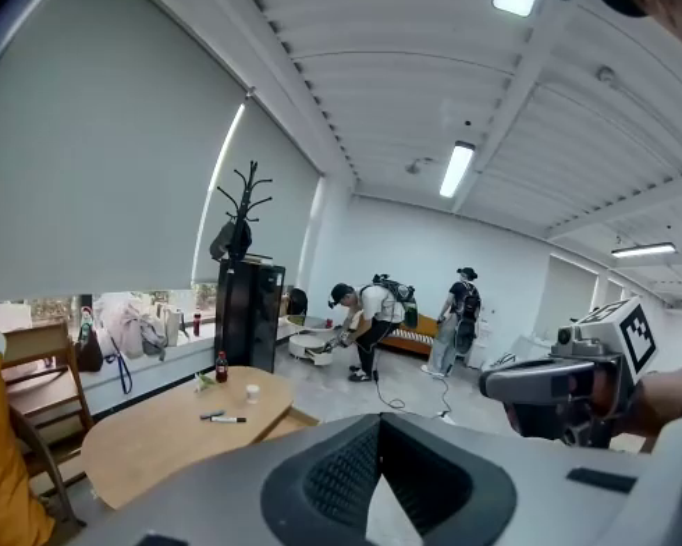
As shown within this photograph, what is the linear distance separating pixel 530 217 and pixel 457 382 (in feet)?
10.820

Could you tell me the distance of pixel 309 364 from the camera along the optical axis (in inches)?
94.92

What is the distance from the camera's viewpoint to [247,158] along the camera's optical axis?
194.8 cm

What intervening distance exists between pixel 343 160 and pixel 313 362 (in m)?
3.039

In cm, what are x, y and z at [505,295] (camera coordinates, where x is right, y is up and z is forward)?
(313.2, -35.4, 326.4)

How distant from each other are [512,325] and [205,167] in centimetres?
503.9

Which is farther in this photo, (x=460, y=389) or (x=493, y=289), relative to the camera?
(x=493, y=289)

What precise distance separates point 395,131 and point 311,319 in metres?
2.711

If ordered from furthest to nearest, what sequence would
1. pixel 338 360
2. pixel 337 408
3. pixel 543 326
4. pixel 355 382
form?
pixel 543 326
pixel 338 360
pixel 355 382
pixel 337 408

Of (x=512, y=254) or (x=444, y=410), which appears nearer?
(x=444, y=410)

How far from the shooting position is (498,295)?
330.6 centimetres

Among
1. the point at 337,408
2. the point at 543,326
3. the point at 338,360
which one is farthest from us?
the point at 543,326

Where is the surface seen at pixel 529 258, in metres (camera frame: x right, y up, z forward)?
(3.678, 0.425, 3.204)

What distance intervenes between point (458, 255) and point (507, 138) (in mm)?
2301

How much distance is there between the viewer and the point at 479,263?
3.484 m

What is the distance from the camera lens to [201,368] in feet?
5.150

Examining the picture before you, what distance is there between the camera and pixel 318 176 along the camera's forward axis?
3298 mm

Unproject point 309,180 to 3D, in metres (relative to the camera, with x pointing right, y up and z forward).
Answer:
(-0.484, 1.390, 3.116)

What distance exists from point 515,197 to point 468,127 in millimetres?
1668

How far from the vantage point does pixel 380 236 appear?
4.054 m

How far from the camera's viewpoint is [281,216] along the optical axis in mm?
2703

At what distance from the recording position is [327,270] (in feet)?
12.967

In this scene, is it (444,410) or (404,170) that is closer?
(444,410)
